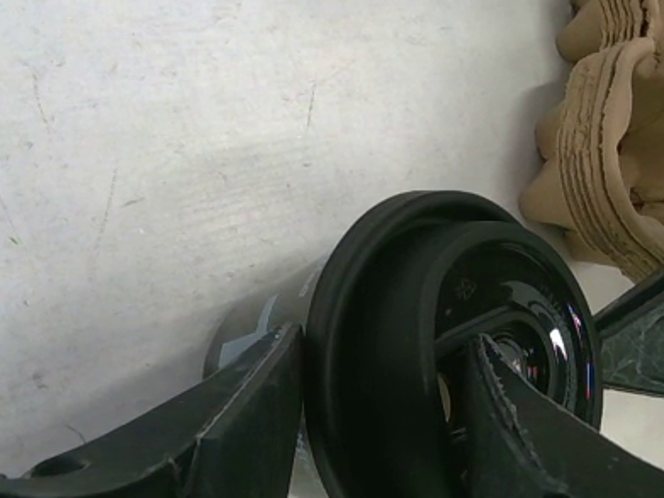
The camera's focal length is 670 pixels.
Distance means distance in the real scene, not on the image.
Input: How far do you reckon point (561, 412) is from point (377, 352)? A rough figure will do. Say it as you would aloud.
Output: Five centimetres
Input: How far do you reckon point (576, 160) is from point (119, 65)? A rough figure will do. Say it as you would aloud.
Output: Seventeen centimetres
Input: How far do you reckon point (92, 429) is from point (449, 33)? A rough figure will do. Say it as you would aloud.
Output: Twenty-two centimetres
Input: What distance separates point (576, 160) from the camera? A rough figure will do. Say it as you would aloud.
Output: Twenty-six centimetres
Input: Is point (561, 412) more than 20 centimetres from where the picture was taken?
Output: No
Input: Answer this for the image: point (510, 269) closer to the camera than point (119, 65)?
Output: Yes
